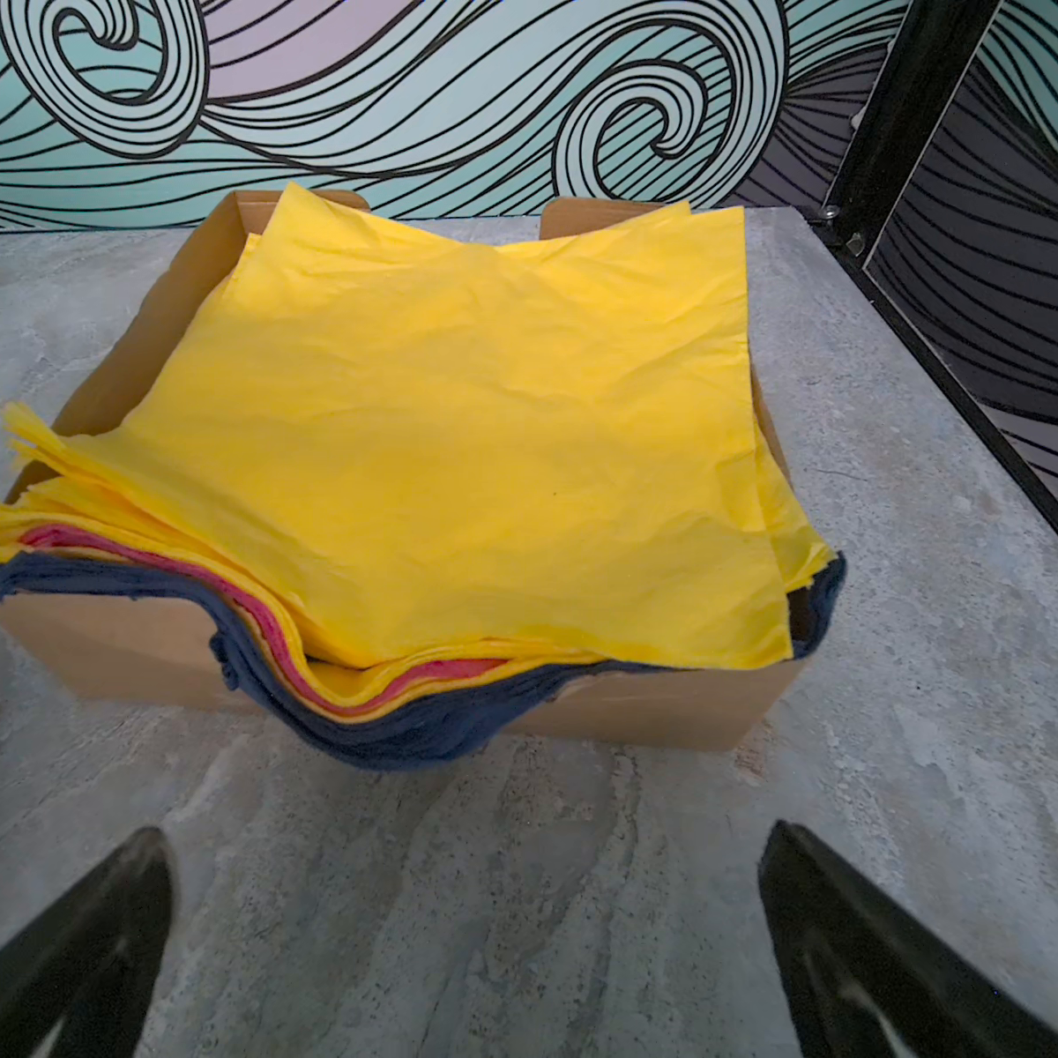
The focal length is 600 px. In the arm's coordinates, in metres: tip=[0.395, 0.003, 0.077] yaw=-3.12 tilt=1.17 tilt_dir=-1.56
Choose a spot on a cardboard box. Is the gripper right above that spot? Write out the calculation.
Cardboard box: pixel (132, 639)
Going straight down, the gripper lands at: (452, 936)
Error right in the picture: about -0.083 m
Error up in the picture: about 0.056 m
Picture right, in the arm's axes = (cos(yaw), sin(yaw)) = (cos(-3.12), sin(-3.12)) = (-1.000, -0.022)
Picture up, in the arm's axes = (-sin(yaw), cos(yaw)) = (0.022, -1.000)
Move = error right * picture right + error up * picture up = -0.083 * (-1.000, -0.022) + 0.056 * (0.022, -1.000) = (0.084, -0.054) m
New position = tip + move = (0.395, 0.003) + (0.084, -0.054) = (0.479, -0.051) m
Length of the move = sqrt(0.084^2 + (-0.054)^2) = 0.100 m
Lined up (within 0.02 m)? 0.100 >= 0.02, so no
